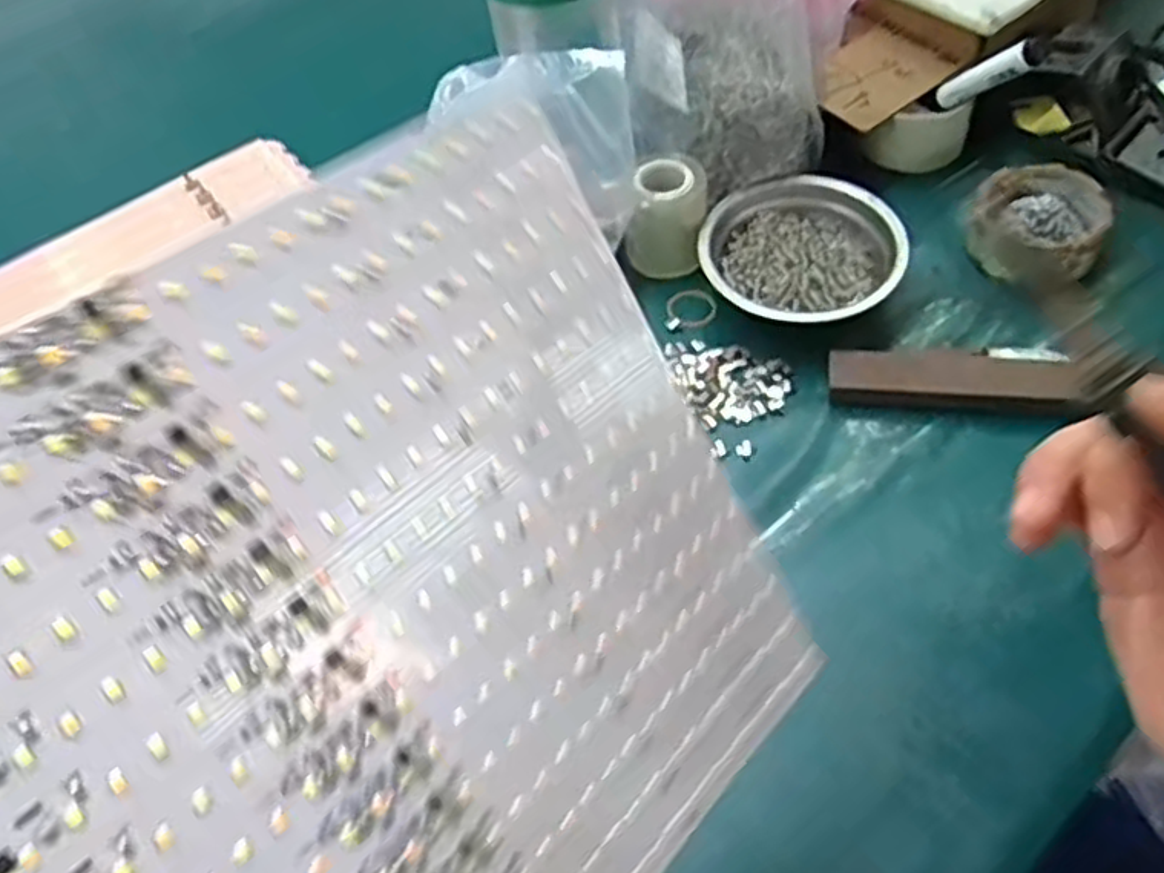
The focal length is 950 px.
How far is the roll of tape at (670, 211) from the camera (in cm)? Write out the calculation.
Edge pixels: (677, 156), (656, 281)
Actual span ≈ 8.6 cm
Apparent span = sqrt((677 - 656)^2 + (281 - 156)^2) = 127 px
Depth = focal length * actual span / apparent span = 950 * 8.6 / 127 = 64.3 cm
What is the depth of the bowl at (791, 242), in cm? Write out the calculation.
Edge pixels: (697, 250), (910, 250)
Actual span ≈ 13.9 cm
Apparent span = 910 - 697 = 213 px
Depth = focal length * actual span / apparent span = 950 * 13.9 / 213 = 62.0 cm
